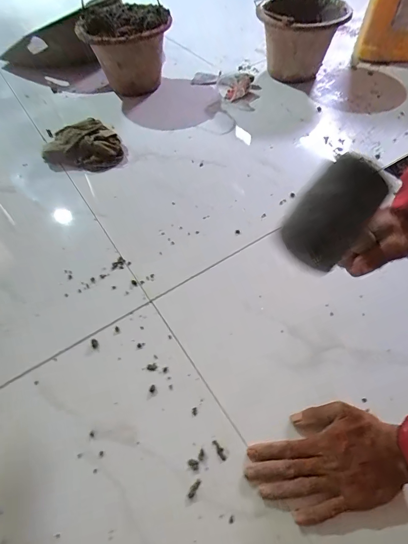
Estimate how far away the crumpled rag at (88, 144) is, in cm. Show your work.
Edges: (41, 151), (124, 151)
Actual size ≈ 20.0 cm
Apparent size = 124 - 41 = 83 px
Focal length ≈ 310 px
Distance = focal length × actual size / apparent size = 310 × 20.0 / 83 = 74.7 cm
